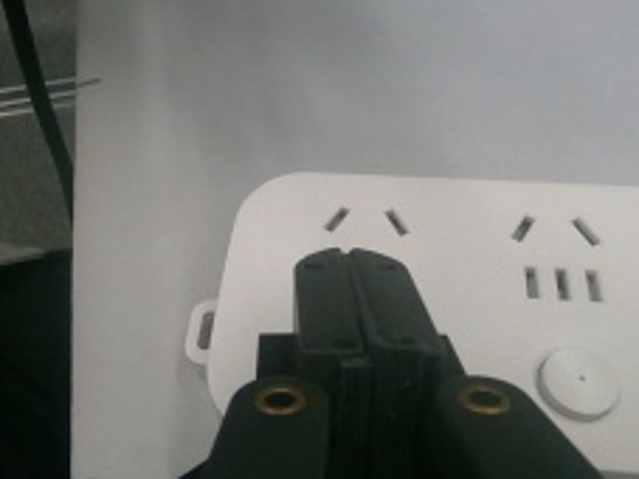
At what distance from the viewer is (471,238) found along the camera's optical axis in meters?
0.142

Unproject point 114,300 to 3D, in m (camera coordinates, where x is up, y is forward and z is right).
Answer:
(-0.017, 0.169, -0.058)

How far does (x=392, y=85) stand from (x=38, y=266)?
7.65 inches

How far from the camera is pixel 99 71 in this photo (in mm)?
225

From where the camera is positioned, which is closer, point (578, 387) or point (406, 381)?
point (406, 381)

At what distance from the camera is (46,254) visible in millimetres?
310

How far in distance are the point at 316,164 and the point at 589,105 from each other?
0.308ft

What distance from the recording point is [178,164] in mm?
198

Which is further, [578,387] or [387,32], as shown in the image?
[387,32]

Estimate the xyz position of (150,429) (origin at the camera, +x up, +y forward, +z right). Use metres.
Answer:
(-0.047, 0.148, -0.042)

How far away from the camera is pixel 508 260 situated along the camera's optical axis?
5.44 inches

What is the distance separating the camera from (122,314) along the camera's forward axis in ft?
0.546

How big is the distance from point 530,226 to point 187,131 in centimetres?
11.7

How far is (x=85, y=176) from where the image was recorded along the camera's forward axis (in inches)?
7.70

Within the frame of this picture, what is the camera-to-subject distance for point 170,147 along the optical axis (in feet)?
0.662

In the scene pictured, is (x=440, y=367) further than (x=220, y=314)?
No

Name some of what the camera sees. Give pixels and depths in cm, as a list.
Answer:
- white power strip (584, 305): 13.2 cm

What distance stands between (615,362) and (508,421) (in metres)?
0.069
